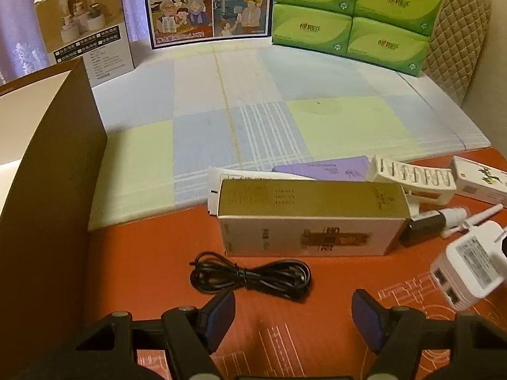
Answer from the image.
The tall brown carton seen at x=46, y=206 is where the gold box seen at x=311, y=218 has to end up. Which way does it move, left or right?
Answer: left
To drag the extender across to the purple box seen at x=324, y=167, does it go up or down in the image?
Answer: up
What is the camera-frame offset (left/right, up/down, forward/back) of the extender seen at x=470, y=267 relative to the gold box seen at x=311, y=218?
Answer: 5 inches right, then 2 inches down, then 0 inches forward
Which side of the image would the purple box seen at x=324, y=167 move toward on its way to the extender, the left or the right?
Answer: right
If the robot picked up the tall brown carton seen at x=46, y=206 and carried it to the purple box seen at x=324, y=167, would that object end up farther from the camera or closer to it than where it started?
Answer: farther
To be placed on the tall brown carton seen at x=46, y=206, does the extender have to go down or up in the frame?
Answer: up
